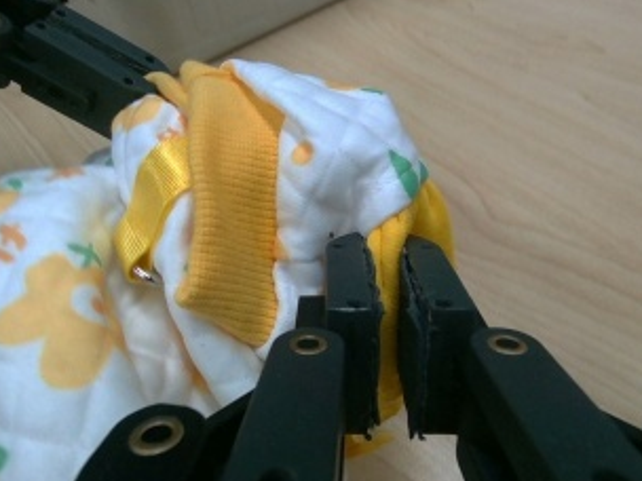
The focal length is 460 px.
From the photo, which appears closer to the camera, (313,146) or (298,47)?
(313,146)

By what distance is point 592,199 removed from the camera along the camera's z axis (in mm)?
200

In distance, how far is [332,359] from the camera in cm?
6.5

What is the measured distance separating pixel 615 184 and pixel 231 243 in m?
0.192

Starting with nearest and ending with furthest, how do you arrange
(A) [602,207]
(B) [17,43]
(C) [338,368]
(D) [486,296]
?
(C) [338,368] → (B) [17,43] → (D) [486,296] → (A) [602,207]

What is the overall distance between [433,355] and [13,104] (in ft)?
1.179

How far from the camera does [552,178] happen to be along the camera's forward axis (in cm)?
21.2

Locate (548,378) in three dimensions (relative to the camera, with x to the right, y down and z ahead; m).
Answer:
(0.030, 0.018, 0.059)

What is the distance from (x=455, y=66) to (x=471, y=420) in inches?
10.37

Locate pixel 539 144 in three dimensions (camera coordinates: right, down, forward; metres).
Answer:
(0.111, -0.049, 0.229)

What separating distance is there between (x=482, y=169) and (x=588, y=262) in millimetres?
67

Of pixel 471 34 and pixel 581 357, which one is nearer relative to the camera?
pixel 581 357

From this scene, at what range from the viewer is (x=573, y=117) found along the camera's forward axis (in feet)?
0.785

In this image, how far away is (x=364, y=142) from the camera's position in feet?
0.299

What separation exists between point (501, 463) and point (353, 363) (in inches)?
1.01

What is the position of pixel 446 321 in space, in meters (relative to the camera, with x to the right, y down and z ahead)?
(0.020, 0.013, 0.072)

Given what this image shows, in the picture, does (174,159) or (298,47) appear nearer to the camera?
(174,159)

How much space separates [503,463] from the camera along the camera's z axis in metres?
0.060

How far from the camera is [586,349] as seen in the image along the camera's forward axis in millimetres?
157

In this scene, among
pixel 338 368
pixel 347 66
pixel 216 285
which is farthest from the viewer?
pixel 347 66

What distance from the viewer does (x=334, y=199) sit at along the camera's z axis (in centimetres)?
9.4

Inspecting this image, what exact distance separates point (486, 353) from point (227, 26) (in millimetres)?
314

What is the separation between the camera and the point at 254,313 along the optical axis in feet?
0.311
